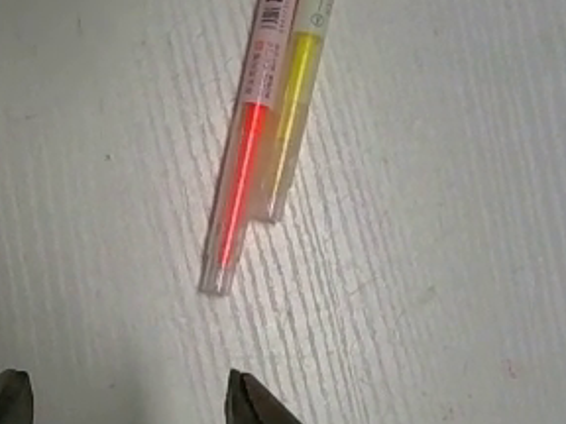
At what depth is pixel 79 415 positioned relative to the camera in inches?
8.04

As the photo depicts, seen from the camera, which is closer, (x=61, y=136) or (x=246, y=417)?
(x=246, y=417)

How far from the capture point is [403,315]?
0.23 m

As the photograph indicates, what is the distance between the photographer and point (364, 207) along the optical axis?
0.23 m

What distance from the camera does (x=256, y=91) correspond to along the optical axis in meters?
0.22

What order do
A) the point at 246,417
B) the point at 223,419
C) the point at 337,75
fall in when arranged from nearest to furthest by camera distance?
1. the point at 246,417
2. the point at 223,419
3. the point at 337,75

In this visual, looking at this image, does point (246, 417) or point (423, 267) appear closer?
point (246, 417)

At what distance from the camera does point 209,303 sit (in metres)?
0.22

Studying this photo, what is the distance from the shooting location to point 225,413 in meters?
0.21

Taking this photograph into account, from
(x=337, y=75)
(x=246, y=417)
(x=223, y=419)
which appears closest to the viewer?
(x=246, y=417)

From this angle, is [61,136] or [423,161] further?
[423,161]

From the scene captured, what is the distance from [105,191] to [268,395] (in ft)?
0.34

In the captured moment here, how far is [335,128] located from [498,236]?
5.7 cm

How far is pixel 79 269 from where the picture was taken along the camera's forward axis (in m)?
0.21

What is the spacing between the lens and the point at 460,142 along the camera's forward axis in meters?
0.24

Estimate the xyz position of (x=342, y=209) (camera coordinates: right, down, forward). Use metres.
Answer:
(0.016, 0.000, 0.228)

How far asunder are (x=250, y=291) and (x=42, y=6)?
10.1cm

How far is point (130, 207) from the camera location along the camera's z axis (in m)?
0.22

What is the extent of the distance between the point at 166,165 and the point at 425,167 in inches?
2.97

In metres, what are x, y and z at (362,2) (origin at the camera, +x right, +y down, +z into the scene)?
(0.022, -0.060, 0.239)

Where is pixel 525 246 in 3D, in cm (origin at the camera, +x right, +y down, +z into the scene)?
(7.0, 1.1, 23.8)

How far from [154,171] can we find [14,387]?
0.10 m
